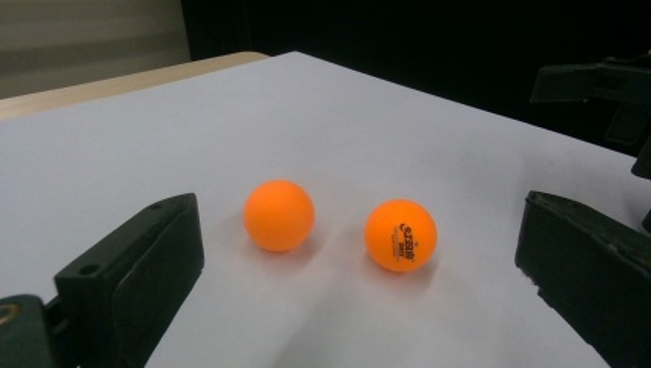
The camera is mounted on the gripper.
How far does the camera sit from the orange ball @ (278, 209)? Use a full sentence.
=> The z-distance from the camera to the orange ball @ (278, 209) is 7 in.
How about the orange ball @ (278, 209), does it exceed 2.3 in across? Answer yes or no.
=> no
